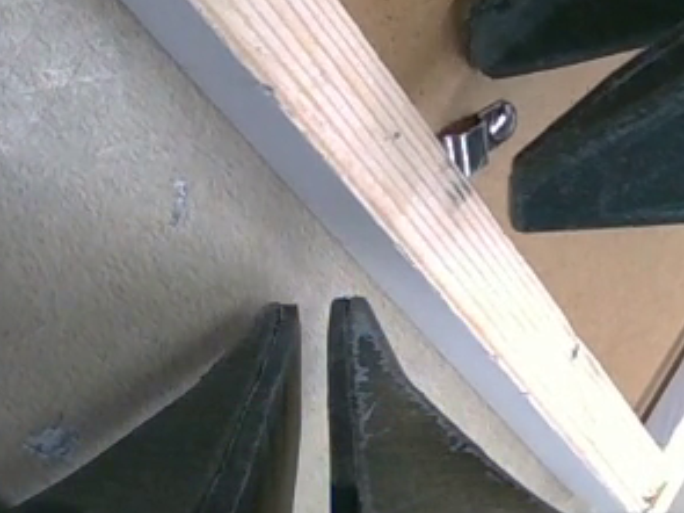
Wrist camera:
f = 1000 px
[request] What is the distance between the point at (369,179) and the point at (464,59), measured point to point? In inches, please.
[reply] 1.2 in.
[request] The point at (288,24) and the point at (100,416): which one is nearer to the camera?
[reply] The point at (288,24).
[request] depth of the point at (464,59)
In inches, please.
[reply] 6.0 in.
